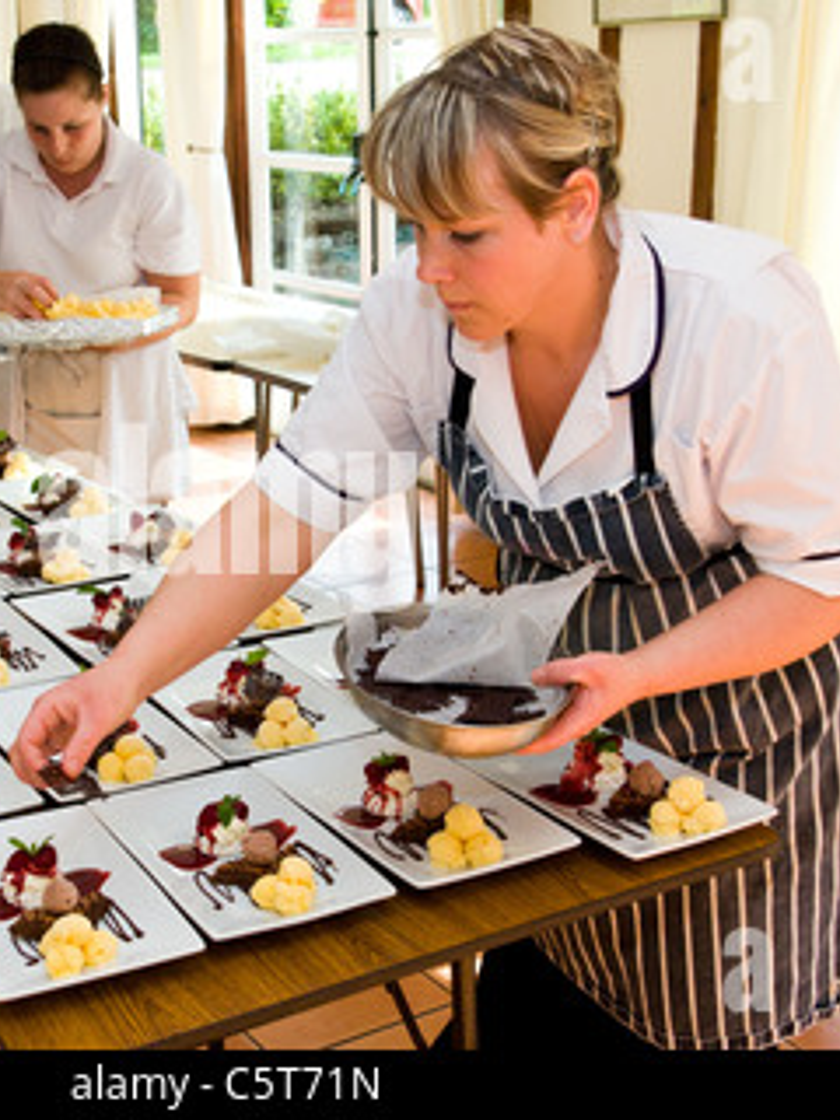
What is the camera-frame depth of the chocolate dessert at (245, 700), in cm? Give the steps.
Opposite edges: (240, 656), (310, 734)
True span across the view ~ 12.7 cm
Span in pixels = sqrt((310 - 240)**2 + (734 - 656)**2) = 105 px
Focal length ~ 1590 px
Depth = focal length * true span / span in pixels = 1590 * 12.7 / 105 = 192.3 cm
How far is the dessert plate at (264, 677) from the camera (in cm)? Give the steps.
Opposite edges: (153, 698), (374, 729)
True span across the view ~ 27.2 cm
Span in pixels = sqrt((374 - 153)**2 + (729 - 698)**2) = 223 px
Depth = focal length * true span / span in pixels = 1590 * 27.2 / 223 = 193.9 cm
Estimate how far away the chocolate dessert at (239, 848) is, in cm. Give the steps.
Opposite edges: (168, 846), (304, 913)
True span across the view ~ 14.8 cm
Span in pixels = sqrt((304 - 168)**2 + (913 - 846)**2) = 152 px
Depth = focal length * true span / span in pixels = 1590 * 14.8 / 152 = 154.8 cm
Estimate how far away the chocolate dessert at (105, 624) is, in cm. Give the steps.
Opposite edges: (123, 586), (91, 645)
True span across the view ~ 9.3 cm
Span in pixels = sqrt((123 - 91)**2 + (645 - 586)**2) = 67 px
Depth = focal length * true span / span in pixels = 1590 * 9.3 / 67 = 220.7 cm
